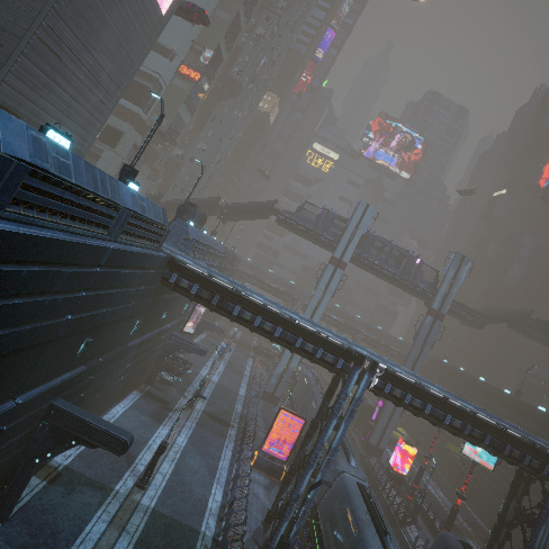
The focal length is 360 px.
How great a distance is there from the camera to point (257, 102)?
243ft

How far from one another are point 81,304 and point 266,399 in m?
34.2

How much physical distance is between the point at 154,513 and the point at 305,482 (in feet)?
26.1

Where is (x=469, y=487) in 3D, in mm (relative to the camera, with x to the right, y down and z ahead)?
(24301, 26128, 45288)

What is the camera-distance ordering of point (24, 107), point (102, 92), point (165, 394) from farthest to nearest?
point (165, 394) > point (102, 92) > point (24, 107)

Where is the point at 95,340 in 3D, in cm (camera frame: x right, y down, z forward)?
(-809, 288, 1751)

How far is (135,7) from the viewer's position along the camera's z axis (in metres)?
23.8

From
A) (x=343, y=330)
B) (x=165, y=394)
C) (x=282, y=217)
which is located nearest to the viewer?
(x=165, y=394)

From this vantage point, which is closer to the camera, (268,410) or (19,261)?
(19,261)

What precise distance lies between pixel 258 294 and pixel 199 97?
43.3m

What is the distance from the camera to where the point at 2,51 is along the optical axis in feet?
60.4

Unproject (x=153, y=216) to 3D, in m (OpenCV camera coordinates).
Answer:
(-5.58, -2.79, 17.16)

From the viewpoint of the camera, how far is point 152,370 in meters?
33.9

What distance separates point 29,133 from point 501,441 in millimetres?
26844

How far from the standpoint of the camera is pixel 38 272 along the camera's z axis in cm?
1021

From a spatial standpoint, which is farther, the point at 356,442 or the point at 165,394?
the point at 356,442

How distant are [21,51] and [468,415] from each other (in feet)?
103

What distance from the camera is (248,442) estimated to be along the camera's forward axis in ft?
98.1

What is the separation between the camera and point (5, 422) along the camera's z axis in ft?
43.3

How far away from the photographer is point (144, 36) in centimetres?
2623

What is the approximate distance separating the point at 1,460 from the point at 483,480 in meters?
48.5

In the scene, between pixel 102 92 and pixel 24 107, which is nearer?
pixel 24 107

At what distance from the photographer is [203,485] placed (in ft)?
80.1
